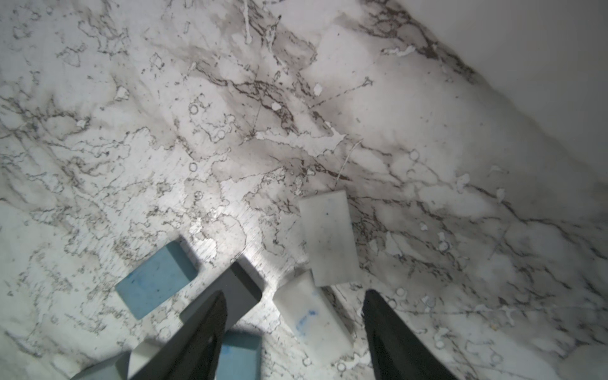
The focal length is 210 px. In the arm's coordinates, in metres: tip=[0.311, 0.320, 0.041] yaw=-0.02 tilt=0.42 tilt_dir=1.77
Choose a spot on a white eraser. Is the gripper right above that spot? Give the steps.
White eraser: pixel (309, 316)
Where the gripper would land: (301, 278)
Error right in the image ≈ 0.004 m
Error up in the image ≈ -0.020 m
Image right, in the arm's axes = (cos(yaw), sin(yaw)) = (cos(-0.02), sin(-0.02)) = (1.000, -0.020)
Image up, in the arm's axes = (-sin(yaw), cos(yaw)) = (0.020, 1.000)
Move = error right × image right + error up × image up = 0.004 × (1.000, -0.020) + (-0.020) × (0.020, 1.000) = (0.004, -0.020) m
Goal = tip + move = (0.311, 0.320) + (0.004, -0.020) = (0.315, 0.300) m
Length of the move = √(0.004² + (-0.020)²) = 0.02040 m
Lined up (within 0.02 m)? 0.02040 ≥ 0.02, so no
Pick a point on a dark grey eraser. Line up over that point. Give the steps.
Dark grey eraser: pixel (230, 289)
Where the gripper would land: (301, 278)
Error right in the image ≈ -0.041 m
Error up in the image ≈ -0.009 m
Image right, in the arm's axes = (cos(yaw), sin(yaw)) = (cos(-0.02), sin(-0.02)) = (1.000, -0.020)
Image up, in the arm's axes = (-sin(yaw), cos(yaw)) = (0.020, 1.000)
Move = error right × image right + error up × image up = -0.041 × (1.000, -0.020) + (-0.009) × (0.020, 1.000) = (-0.041, -0.008) m
Goal = tip + move = (0.311, 0.320) + (-0.041, -0.008) = (0.270, 0.312) m
Length of the move = √((-0.041)² + (-0.008)²) = 0.042 m
Lined up to begin with (within 0.02 m)? 0.042 ≥ 0.02, so no
